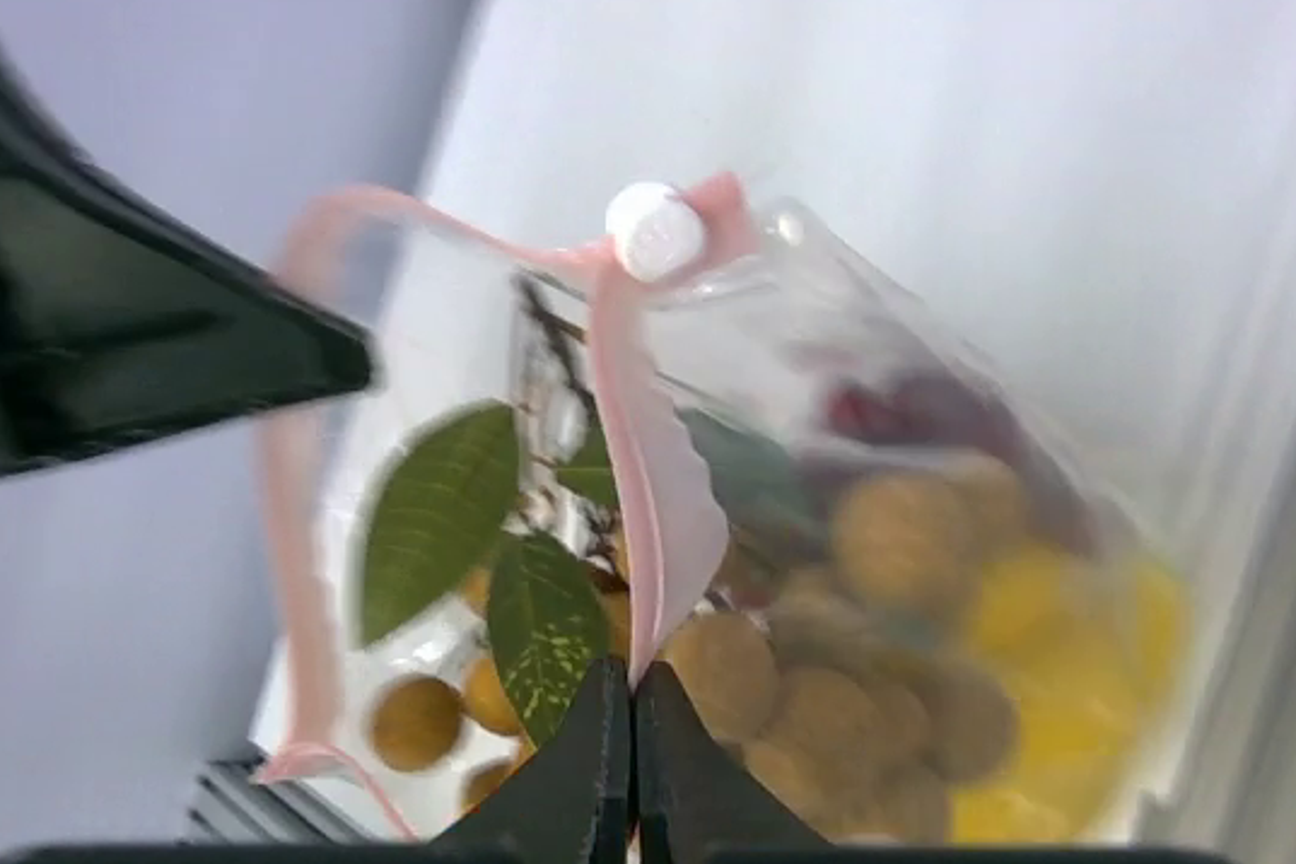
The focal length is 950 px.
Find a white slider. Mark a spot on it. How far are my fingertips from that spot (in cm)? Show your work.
Where the fingertips would meet: pixel (633, 676), depth: about 14.9 cm
White slider: pixel (652, 228), depth: about 16.2 cm
Ahead = object depth - fingertip depth = 16.2 - 14.9 = 1.3 cm
Right of the fingertips: about 0.3 cm
Down from the fingertips: about -7.5 cm
Total distance = sqrt(ahead^2 + right^2 + down^2) = sqrt(1.3^2 + 0.3^2 + (-7.5)^2) = 7.6 cm
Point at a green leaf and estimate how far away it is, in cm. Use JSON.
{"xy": [450, 495], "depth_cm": 19.7}
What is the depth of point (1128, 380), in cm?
41.0
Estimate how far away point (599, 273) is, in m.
0.162
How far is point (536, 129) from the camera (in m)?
0.684
